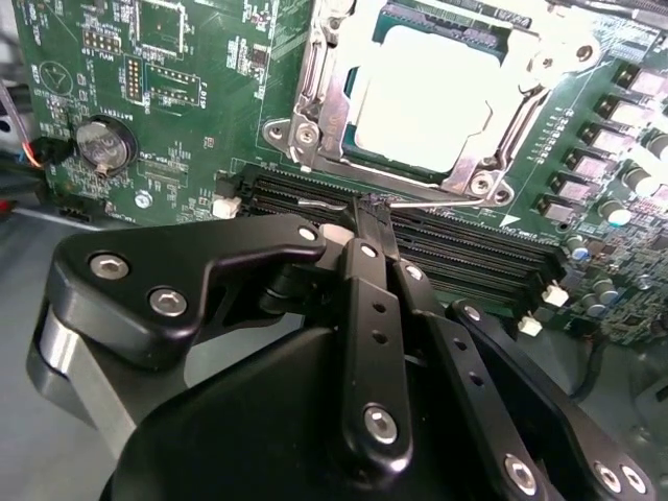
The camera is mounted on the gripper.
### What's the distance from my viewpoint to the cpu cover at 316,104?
148 mm

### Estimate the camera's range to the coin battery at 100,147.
164 mm

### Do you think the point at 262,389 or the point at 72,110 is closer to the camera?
the point at 262,389

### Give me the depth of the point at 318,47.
135 mm

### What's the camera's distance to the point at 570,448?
79 mm

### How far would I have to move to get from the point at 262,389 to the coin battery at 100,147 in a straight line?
140 mm

